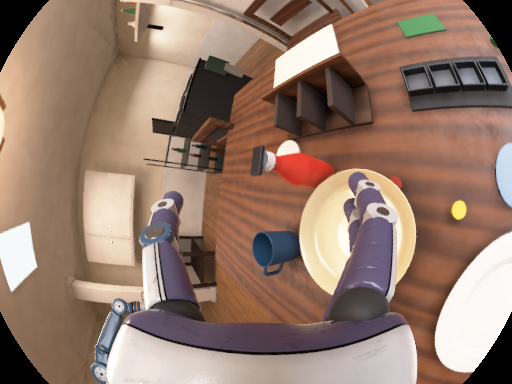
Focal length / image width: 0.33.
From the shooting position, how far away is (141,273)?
3.02m

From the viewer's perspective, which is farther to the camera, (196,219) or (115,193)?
(196,219)

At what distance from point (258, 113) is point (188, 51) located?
12.660 feet

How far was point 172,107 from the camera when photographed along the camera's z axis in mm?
3266

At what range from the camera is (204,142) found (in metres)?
1.19

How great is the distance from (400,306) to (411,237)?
14.6cm

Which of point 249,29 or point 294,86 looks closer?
point 294,86

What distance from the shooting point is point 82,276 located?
6.597 ft

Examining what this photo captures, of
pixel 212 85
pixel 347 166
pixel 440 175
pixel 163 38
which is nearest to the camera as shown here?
pixel 440 175

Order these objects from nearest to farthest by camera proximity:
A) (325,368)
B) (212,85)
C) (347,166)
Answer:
(325,368)
(347,166)
(212,85)

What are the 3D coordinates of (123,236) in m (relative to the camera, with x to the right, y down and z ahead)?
(-2.587, 0.869, 2.540)

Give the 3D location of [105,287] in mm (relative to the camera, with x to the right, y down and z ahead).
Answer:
(-2615, 1659, 1788)

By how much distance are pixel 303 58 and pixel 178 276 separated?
644 mm

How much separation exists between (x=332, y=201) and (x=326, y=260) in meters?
0.13

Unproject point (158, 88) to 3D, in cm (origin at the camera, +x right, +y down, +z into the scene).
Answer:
(-228.1, -242.2, 300.9)

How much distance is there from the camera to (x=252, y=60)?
8.211ft

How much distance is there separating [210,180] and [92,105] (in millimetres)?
3336

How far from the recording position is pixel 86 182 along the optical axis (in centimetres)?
207.6

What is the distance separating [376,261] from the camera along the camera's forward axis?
4.1 centimetres

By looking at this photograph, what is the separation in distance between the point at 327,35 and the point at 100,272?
16.236ft

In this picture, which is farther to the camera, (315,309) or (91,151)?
(91,151)

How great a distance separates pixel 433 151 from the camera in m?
0.17

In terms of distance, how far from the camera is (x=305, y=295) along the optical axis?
376mm
